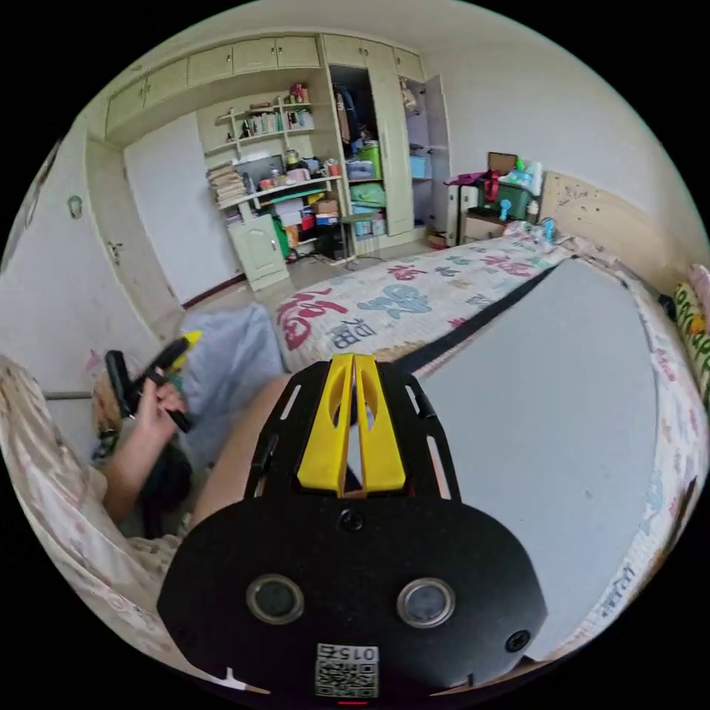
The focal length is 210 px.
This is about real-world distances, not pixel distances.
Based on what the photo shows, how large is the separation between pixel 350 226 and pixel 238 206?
3.834 ft

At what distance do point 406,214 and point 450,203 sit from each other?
0.672 meters

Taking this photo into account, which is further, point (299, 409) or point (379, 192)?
point (379, 192)

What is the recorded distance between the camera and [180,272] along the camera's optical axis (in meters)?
1.849

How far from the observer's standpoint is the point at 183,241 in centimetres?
167.4

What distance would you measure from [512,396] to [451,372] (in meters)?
0.102

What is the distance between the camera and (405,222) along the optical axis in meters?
2.277

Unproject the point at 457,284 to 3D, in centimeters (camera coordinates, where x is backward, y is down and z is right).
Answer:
(-54.8, -22.2, 29.3)

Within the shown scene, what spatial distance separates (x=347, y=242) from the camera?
208.4 cm

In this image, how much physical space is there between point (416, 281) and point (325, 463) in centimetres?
62.3

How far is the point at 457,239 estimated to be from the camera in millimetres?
1839

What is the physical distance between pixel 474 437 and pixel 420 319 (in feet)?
0.914

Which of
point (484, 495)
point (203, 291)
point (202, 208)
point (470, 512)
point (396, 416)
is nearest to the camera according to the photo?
point (470, 512)

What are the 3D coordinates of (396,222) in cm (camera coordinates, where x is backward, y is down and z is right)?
(-221.1, -168.3, 48.4)

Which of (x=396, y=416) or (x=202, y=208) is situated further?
(x=202, y=208)

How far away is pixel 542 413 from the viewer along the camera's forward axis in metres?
0.223

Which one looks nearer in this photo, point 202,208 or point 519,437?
point 519,437

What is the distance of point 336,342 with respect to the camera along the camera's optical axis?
16.26 inches

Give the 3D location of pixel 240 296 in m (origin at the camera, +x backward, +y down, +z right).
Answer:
(-2.005, -0.684, -1.259)

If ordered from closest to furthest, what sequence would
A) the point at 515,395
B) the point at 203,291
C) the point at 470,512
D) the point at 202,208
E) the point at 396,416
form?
the point at 470,512, the point at 396,416, the point at 515,395, the point at 202,208, the point at 203,291

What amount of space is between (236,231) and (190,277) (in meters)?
1.003

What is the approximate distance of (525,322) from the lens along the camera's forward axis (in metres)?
0.362

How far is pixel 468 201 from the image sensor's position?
1.513 meters
